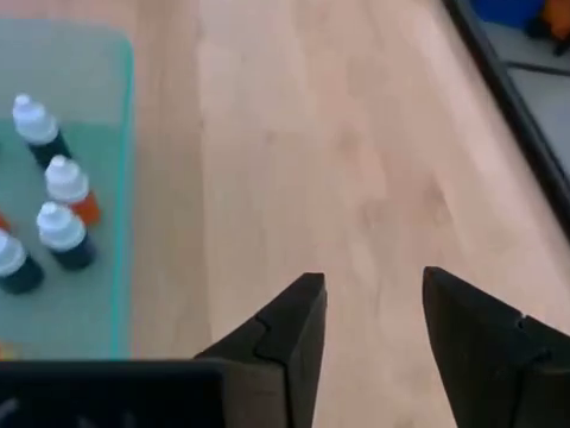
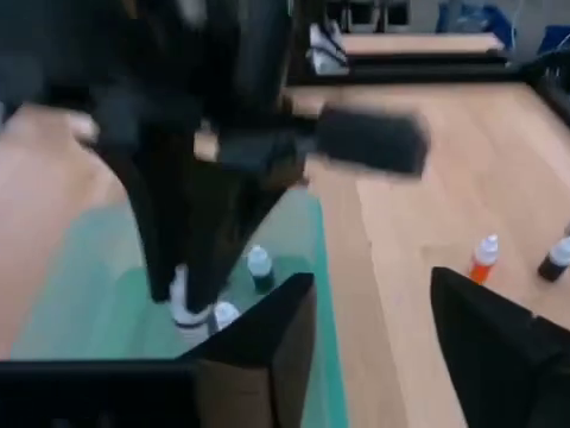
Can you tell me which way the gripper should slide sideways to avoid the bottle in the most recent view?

Left.

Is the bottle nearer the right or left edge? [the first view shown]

Left.

